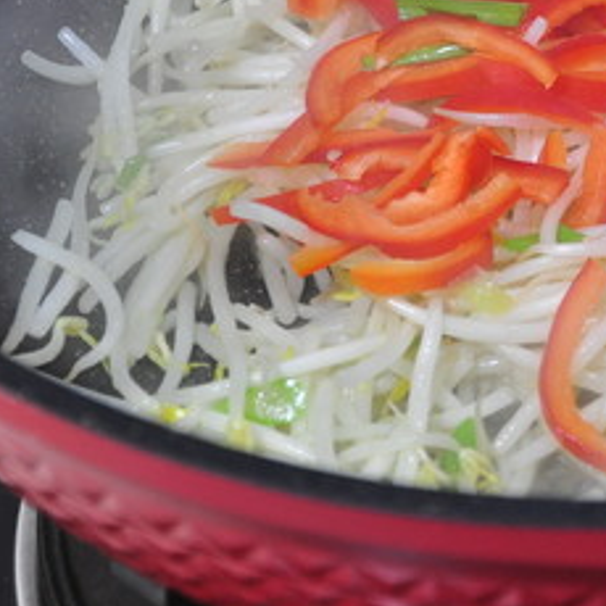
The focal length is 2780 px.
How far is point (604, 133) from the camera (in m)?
0.554
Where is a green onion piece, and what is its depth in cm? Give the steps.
Pixel: (465, 9)
Edges: (399, 3), (530, 9)
Size in the image = sqrt((530 - 399)^2 + (9 - 3)^2) = 131 px
Real size ≈ 2.7 cm
Depth = focal length * real size / size in the image = 2780 * 2.7 / 131 = 57.3 cm
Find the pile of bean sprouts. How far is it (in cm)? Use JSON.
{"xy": [486, 328], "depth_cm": 53.9}
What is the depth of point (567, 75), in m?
0.559
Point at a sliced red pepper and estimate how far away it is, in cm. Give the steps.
Pixel: (412, 233)
Edges: (304, 220), (512, 206)
Size in the image = sqrt((512 - 304)^2 + (220 - 206)^2) = 208 px
Real size ≈ 4.0 cm
Depth = focal length * real size / size in the image = 2780 * 4.0 / 208 = 53.5 cm
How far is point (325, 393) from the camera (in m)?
0.533
